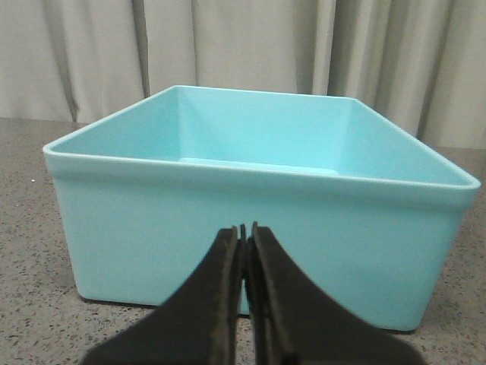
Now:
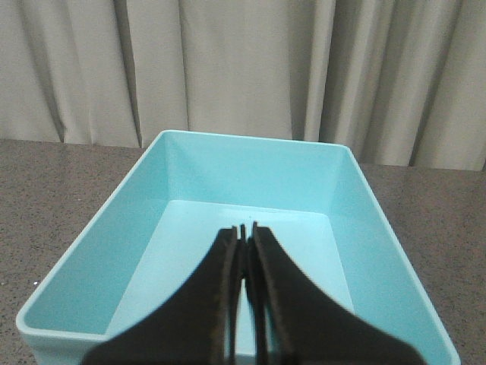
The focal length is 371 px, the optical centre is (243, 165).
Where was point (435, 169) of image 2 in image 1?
[442, 146]
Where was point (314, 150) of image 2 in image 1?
[323, 104]
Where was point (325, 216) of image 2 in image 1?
[336, 172]
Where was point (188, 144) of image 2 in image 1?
[199, 99]
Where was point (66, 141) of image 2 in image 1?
[78, 121]
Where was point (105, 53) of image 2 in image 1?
[120, 31]
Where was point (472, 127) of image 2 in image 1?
[476, 102]
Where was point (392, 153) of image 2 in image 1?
hidden
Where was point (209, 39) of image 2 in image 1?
[219, 18]
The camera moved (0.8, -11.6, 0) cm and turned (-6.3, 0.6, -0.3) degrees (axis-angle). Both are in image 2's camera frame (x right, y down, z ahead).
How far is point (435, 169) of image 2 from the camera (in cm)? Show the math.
Match in image 1: (442, 146)
Lens distortion: small
Without the rotation = (442, 146) rotated by (6.3, -0.6, 0.3) degrees = (439, 106)
Parallax in y = 106 - 169 = -63 px
Pixels from centre = 106 - 165 = -59 px
Depth = (focal length * move down - pixels from centre * move ahead) / parallax = (371 * (-11.6) - (-59) * 0) / (-63) = (-4303.6 - 0) / (-63) = -4303.6 / (-63) = 68.3 cm
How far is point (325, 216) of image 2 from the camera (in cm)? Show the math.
Match in image 1: (336, 172)
Lens distortion: small
Without the rotation = (336, 172) rotated by (6.3, -0.6, 0.3) degrees = (332, 132)
Parallax in y = 132 - 216 = -84 px
Pixels from centre = 132 - 165 = -33 px
Depth = (focal length * move down - pixels from centre * move ahead) / parallax = (371 * (-11.6) - (-33) * 0) / (-84) = (-4303.6 - 0) / (-84) = -4303.6 / (-84) = 51.2 cm
